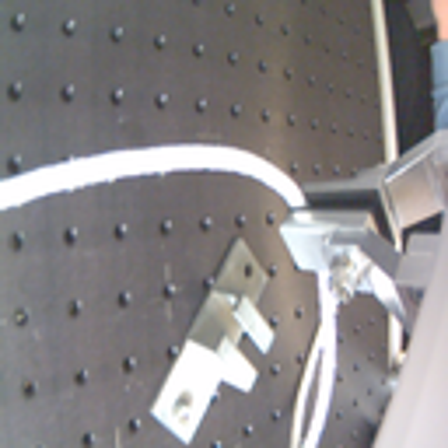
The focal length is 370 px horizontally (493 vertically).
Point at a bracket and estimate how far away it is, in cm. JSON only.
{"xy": [218, 341], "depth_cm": 18.5}
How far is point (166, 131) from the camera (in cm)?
19.7
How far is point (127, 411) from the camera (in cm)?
17.9
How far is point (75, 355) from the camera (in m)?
0.164
